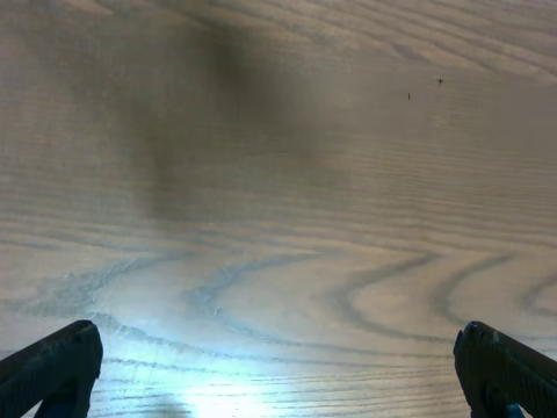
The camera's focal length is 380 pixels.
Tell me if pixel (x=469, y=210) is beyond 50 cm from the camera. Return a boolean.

false

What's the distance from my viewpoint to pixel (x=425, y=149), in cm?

34.3 cm

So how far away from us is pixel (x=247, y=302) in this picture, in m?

0.295 m

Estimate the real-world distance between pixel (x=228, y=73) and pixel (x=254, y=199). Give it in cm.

10.4 cm

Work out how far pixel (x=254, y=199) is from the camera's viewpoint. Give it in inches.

11.9 in

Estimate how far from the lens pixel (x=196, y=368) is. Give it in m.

0.282 m

